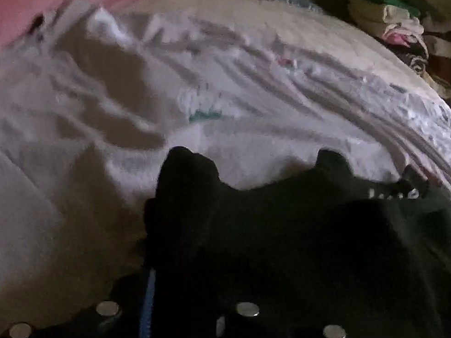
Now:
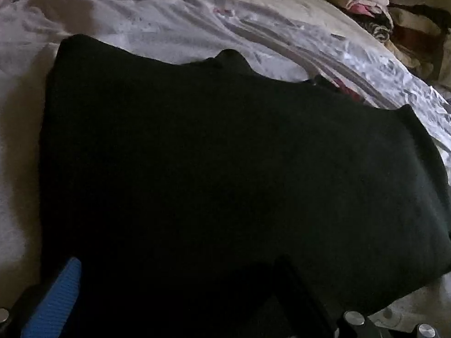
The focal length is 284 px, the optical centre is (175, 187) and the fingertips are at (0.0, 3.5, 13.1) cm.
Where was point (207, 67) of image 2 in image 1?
[323, 194]
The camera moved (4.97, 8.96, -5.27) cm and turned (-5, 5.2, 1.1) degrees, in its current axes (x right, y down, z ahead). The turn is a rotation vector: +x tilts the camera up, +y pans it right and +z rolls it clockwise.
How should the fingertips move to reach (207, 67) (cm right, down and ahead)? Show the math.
Match in image 1: (323, 194)
Lens distortion: too large to triangulate
Depth ≈ 23.2 cm
Right of the camera ≈ 2.7 cm
Down from the camera ≈ -10.5 cm
Offset = (right, down, depth) − fingertips = (2.7, -10.5, 23.2) − (0.0, 3.5, 13.1) = (2.7, -14.0, 10.1) cm
Between the fingers? no
